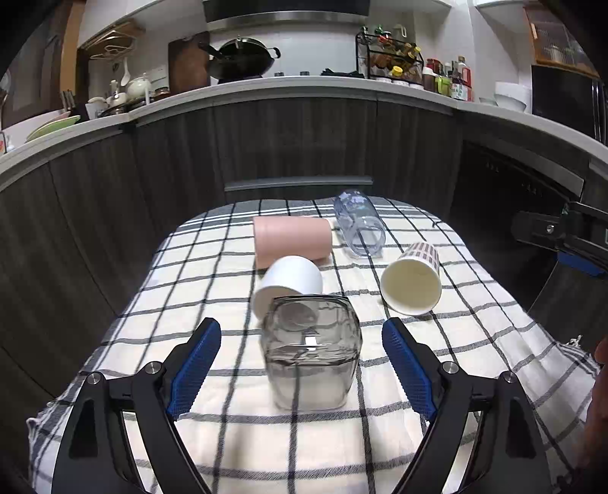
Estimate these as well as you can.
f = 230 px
1. What depth does the camera see the surface at (395, 343) at?
(A) 35 centimeters
(B) 9 centimeters
(C) 5 centimeters
(D) 18 centimeters
B
2. Tell me which of the surface at (176, 311) and the surface at (134, 269) sits nearer to the lens.
(A) the surface at (176, 311)
(B) the surface at (134, 269)
A
3. How far would I have to move to get from the surface at (374, 259) to the surface at (395, 343) in a straight line?
(A) 10 centimeters
(B) 16 centimeters
(C) 27 centimeters
(D) 6 centimeters
C
4. How far is the surface at (176, 311) from the surface at (273, 146)?
(A) 22 centimeters
(B) 39 centimeters
(C) 70 centimeters
(D) 12 centimeters
C
5. What depth does the camera see the surface at (273, 146) at?
(A) 121 centimeters
(B) 77 centimeters
B
